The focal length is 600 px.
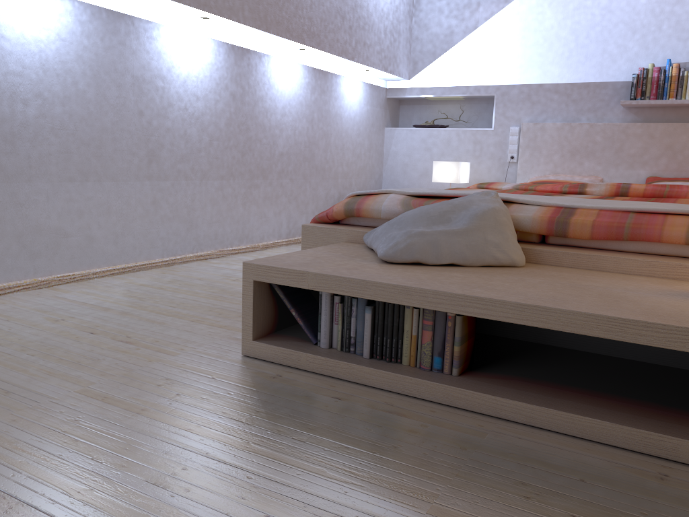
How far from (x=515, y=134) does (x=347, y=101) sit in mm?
1421

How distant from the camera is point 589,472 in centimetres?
126

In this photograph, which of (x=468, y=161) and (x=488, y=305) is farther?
(x=468, y=161)

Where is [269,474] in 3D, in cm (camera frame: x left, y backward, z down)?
(15, -120, 43)

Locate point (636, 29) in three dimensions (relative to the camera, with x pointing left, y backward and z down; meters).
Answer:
(-2.18, -4.45, -1.70)

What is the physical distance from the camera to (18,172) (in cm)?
259

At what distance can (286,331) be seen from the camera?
2003mm

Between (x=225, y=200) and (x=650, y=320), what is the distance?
9.45ft

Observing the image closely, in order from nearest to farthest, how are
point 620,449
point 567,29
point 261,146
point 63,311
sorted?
point 620,449, point 63,311, point 261,146, point 567,29

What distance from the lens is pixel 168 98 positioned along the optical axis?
10.7 ft

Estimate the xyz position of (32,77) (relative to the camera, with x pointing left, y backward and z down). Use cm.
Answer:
(136, -260, -79)

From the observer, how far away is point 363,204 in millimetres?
2462

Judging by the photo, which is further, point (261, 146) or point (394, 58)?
point (394, 58)

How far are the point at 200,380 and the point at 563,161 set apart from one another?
388 cm

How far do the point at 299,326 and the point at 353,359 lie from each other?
0.38m

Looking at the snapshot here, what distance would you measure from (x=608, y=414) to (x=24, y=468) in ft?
4.22

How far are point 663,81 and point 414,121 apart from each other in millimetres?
2191

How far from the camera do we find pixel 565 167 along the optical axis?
4.72 metres

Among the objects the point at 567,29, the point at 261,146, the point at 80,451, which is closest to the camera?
the point at 80,451

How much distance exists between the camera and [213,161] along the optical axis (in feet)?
11.9

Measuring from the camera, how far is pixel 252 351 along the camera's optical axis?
1.89m

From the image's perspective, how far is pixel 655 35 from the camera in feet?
14.4

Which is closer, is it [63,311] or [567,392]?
[567,392]
